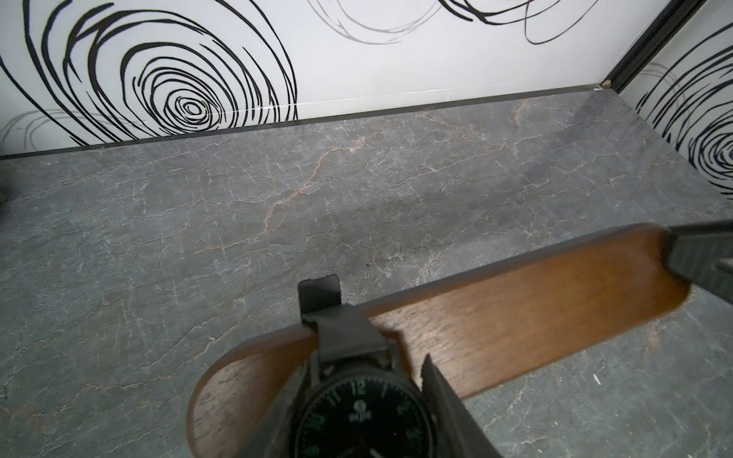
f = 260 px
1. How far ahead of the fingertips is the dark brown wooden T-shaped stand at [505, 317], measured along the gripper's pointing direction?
approximately 24 mm
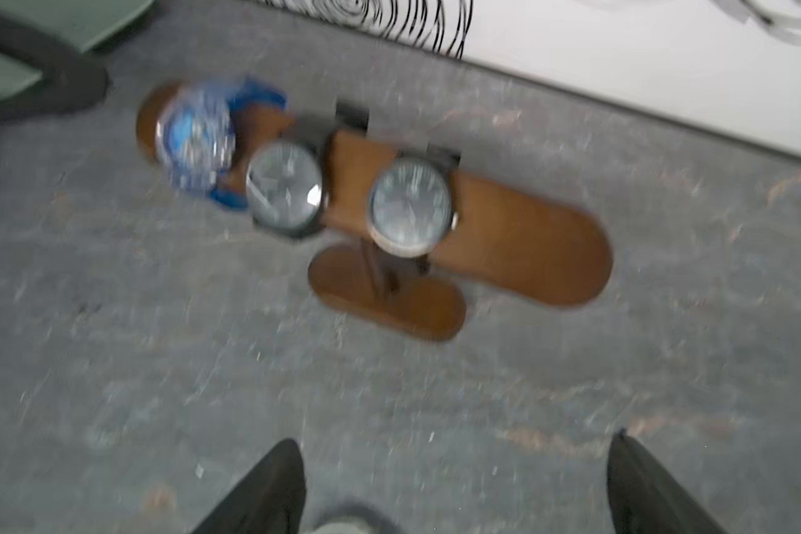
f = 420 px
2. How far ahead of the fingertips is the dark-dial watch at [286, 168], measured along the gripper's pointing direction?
approximately 122 mm
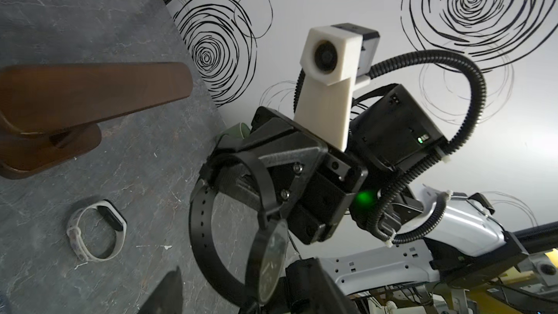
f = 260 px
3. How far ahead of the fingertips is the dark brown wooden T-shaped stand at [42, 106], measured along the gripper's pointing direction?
approximately 101 mm
